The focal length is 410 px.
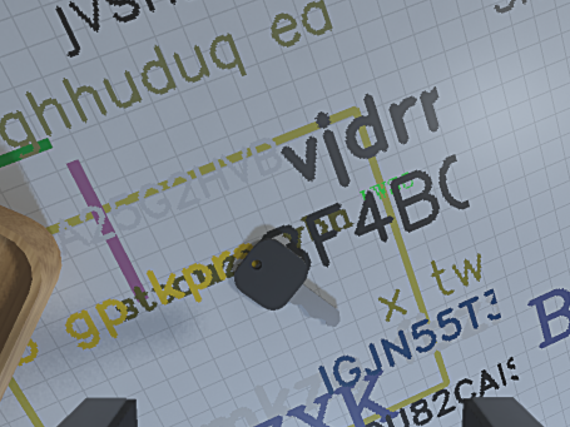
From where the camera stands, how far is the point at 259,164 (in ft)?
0.497

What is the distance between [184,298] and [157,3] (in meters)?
0.105

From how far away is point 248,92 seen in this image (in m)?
0.147

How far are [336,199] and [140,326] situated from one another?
0.089 meters

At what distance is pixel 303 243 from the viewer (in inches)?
6.26

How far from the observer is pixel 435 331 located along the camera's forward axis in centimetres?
17.3

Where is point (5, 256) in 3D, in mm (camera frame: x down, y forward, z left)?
(15, 143, 96)

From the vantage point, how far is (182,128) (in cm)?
14.6

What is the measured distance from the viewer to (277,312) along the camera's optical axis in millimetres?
162

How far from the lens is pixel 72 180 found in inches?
5.68

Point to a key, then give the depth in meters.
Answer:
(281, 281), 0.157 meters

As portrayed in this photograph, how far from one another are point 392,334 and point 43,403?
0.458 feet

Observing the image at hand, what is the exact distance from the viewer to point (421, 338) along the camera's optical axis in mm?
173

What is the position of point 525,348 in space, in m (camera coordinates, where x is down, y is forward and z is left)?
(0.062, 0.181, -0.110)
